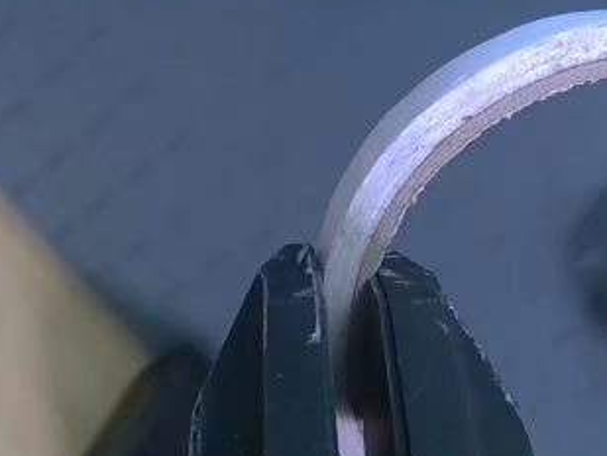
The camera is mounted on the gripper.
Operator: In three-dimensional space, how far apart are the spot at pixel [331, 287] and the spot at pixel [315, 181]?
Robot: 16.4 centimetres
Operator: Measure the straight-line distance from the spot at pixel [560, 307] to the spot at pixel [397, 356].
Robot: 20.4 centimetres
Operator: Calculate the distance from the spot at pixel [503, 99] to the spot at pixel [277, 24].
Robot: 16.5 centimetres
Operator: How far does the camera sit from the spot at pixel [315, 181]?
Robot: 27.6 centimetres
Operator: Quick one: depth of the spot at pixel [503, 99]?
Robot: 10.2 centimetres
Operator: I wonder if the spot at pixel [183, 364] is further away from the camera than the spot at pixel [331, 287]. Reply YES or NO.
Robot: YES
Operator: Find the distance between the spot at pixel [560, 307] and the camera.
Robot: 28.1 centimetres
Operator: Camera-to-spot at pixel [277, 24] range?
Robot: 25.5 centimetres
